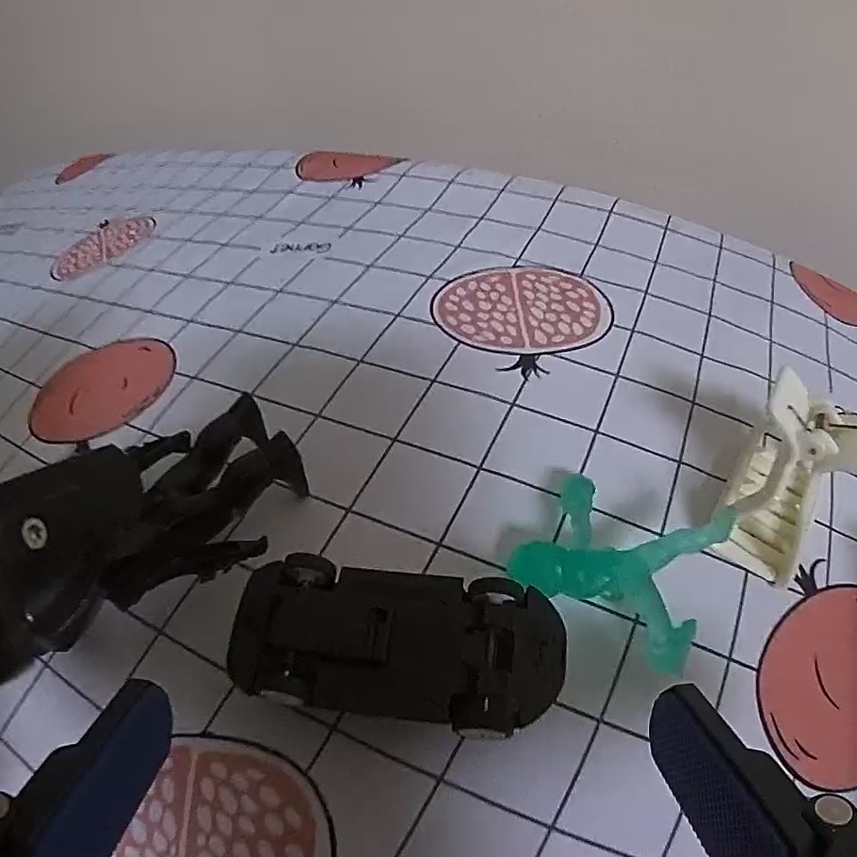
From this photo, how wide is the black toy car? 3.2 centimeters
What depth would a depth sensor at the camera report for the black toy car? 11.9 centimeters
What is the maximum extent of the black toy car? 7.3 centimeters
